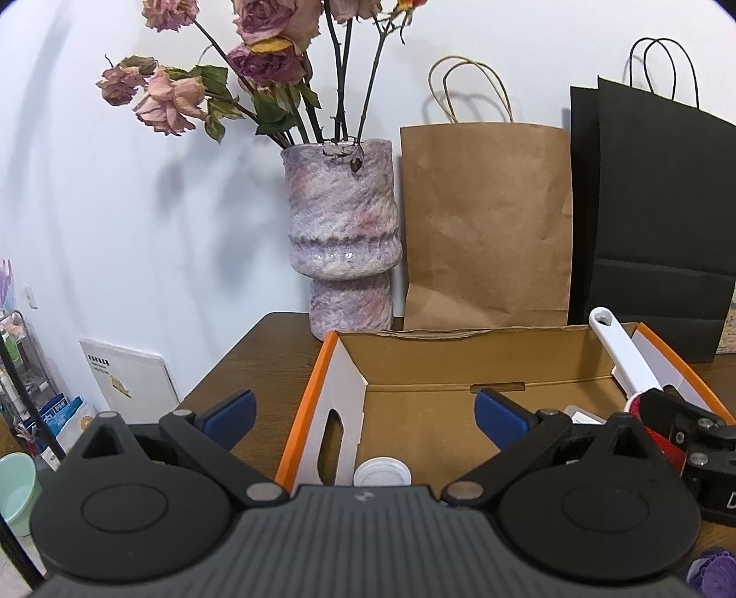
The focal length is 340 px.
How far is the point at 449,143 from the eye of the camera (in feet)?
1.162

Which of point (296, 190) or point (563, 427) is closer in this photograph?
point (563, 427)

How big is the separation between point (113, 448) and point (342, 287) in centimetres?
32.6

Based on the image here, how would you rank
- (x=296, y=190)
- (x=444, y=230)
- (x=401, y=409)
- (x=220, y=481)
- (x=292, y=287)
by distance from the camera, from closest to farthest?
1. (x=220, y=481)
2. (x=401, y=409)
3. (x=296, y=190)
4. (x=444, y=230)
5. (x=292, y=287)

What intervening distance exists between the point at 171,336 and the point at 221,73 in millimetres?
549

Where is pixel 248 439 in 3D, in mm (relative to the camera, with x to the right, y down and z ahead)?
(-108, 120, 284)

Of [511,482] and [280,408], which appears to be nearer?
[511,482]

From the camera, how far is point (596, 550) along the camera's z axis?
35 millimetres

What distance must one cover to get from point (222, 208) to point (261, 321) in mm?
196

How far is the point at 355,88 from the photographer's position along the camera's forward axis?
15.19 inches

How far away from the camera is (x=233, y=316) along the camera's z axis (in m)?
0.591

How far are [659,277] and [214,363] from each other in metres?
0.766

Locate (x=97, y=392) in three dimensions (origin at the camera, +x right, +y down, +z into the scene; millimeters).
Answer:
(-936, 297, 896)

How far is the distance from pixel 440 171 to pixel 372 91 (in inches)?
5.78

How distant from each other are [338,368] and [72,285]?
91.1 cm

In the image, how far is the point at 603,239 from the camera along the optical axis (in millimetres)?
295

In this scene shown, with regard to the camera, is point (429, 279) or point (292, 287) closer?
point (429, 279)

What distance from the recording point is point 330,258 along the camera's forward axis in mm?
357

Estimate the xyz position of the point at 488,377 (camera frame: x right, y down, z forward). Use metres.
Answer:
(0.122, 0.071, 0.325)

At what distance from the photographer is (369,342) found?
1.038 feet

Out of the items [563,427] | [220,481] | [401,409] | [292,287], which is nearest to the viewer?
[220,481]

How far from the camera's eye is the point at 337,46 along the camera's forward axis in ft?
0.784

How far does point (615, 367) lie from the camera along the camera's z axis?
303 millimetres
